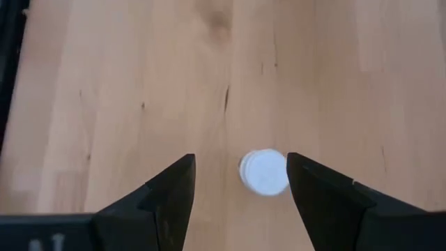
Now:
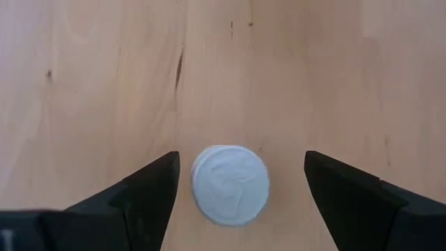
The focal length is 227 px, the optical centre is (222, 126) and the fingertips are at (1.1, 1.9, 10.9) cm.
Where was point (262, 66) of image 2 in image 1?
[285, 94]
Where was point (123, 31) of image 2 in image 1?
[188, 73]
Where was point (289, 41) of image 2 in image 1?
[304, 76]
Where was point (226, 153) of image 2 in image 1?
[265, 152]
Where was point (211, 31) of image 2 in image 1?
[248, 71]
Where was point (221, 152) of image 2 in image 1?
[259, 153]
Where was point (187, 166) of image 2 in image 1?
[236, 163]
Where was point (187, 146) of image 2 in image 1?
[234, 150]
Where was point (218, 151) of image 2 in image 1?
[258, 152]
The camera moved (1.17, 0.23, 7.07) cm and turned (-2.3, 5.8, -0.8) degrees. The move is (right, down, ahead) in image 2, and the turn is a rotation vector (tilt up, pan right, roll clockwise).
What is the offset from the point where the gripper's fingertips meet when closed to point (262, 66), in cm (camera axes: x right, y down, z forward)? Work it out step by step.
Same point in image 1: (285, 94)
Lens distortion: small
Without the rotation = (285, 94) rotated by (2.3, -5.8, 0.8) degrees = (262, 86)
Disparity in y = 86 - 66 = 20 px
Pixels from centre = 86 - 126 = -40 px
Depth = (focal length × move down - pixels from centre × move ahead) / disparity = (227 × 0.23 - (-40) × 7.07) / 20 = (52.21 - (-282.8)) / 20 = 335.01 / 20 = 16.8 cm
Right of the camera = (x - centre x) × depth / focal length = (262 - 222) × 16.8 / 227 = 3.0 cm
Down from the camera = (y - centre y) × depth / focal length = (66 - 126) × 16.8 / 227 = -4.4 cm
Offset = (right, down, depth) - fingertips = (3.0, -4.4, 16.8) - (1.1, 1.9, 10.9) = (1.9, -6.3, 5.9) cm
Between the fingers? no
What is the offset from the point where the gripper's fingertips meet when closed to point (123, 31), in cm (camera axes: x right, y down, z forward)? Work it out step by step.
Same point in image 1: (188, 73)
Lens distortion: small
Without the rotation = (188, 73) rotated by (2.3, -5.8, 0.8) degrees = (164, 61)
Disparity in x = 164 - 123 = 41 px
Pixels from centre = 164 - 222 = -58 px
Depth = (focal length × move right - pixels from centre × move ahead) / disparity = (227 × 1.17 - (-58) × 7.07) / 41 = (265.59 - (-410.06)) / 41 = 675.65 / 41 = 16.5 cm
Right of the camera = (x - centre x) × depth / focal length = (123 - 222) × 16.5 / 227 = -7.2 cm
Down from the camera = (y - centre y) × depth / focal length = (31 - 126) × 16.5 / 227 = -6.9 cm
Offset = (right, down, depth) - fingertips = (-7.2, -6.9, 16.5) - (1.1, 1.9, 10.9) = (-8.3, -8.8, 5.6) cm
Between the fingers? no
